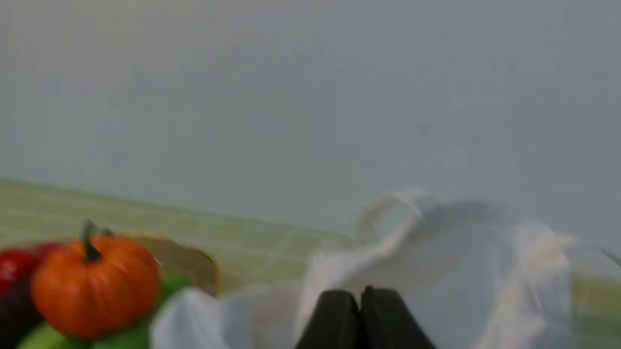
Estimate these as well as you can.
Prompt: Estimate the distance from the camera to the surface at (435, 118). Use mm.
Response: Approximately 606 millimetres

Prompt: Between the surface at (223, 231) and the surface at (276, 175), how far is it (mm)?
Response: Approximately 80 millimetres

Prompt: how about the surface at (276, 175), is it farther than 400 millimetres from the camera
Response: Yes

